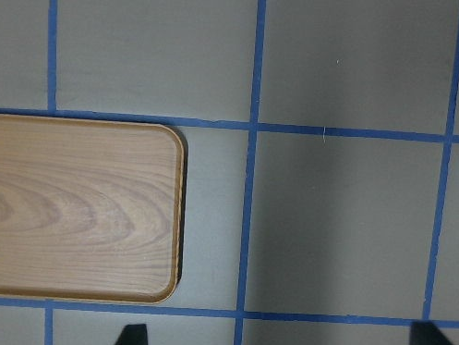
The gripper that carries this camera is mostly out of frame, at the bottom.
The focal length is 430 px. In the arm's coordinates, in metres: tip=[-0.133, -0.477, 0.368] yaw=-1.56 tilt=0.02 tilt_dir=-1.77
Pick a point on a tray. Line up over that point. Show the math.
Tray: at (65, 209)
Going straight down, the gripper lands at: (246, 192)
Gap right in the image ≈ -0.223 m
Gap up in the image ≈ -0.018 m
Image right, in the arm's axes = (cos(yaw), sin(yaw)) = (cos(-1.56), sin(-1.56)) = (0.011, -1.000)
Image up, in the arm's axes = (-sin(yaw), cos(yaw)) = (1.000, 0.011)
Move = gap right × image right + gap up × image up = -0.223 × (0.011, -1.000) + (-0.018) × (1.000, 0.011) = (-0.020, 0.223) m
Target = tip + move = (-0.133, -0.477) + (-0.020, 0.223) = (-0.153, -0.254) m
Distance to move = √((-0.020)² + 0.223²) = 0.224 m
Lined up before moving (within 0.02 m)? 0.224 ≥ 0.02, so no
